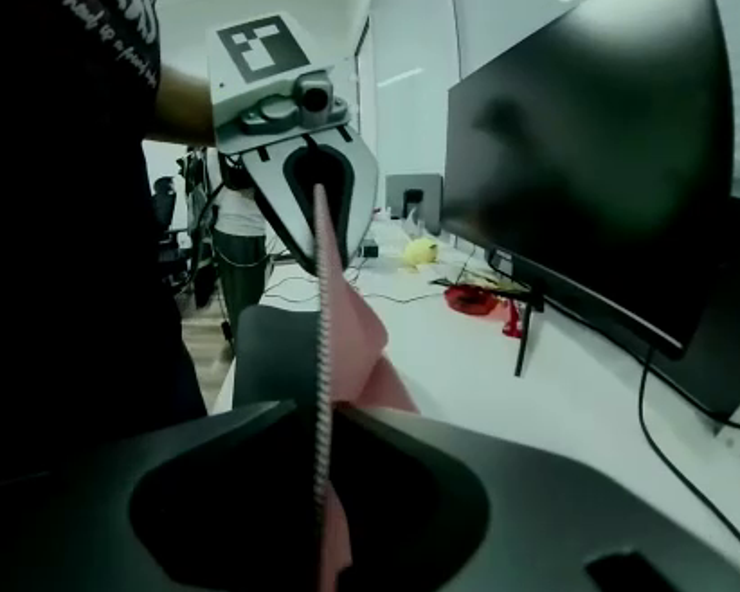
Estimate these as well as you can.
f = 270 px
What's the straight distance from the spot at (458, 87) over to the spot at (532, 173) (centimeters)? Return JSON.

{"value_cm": 35.2}

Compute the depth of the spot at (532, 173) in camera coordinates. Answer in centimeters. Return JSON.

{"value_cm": 37.2}

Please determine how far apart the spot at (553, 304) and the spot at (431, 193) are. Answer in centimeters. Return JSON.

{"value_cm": 68.4}

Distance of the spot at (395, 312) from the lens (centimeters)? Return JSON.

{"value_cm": 51.0}

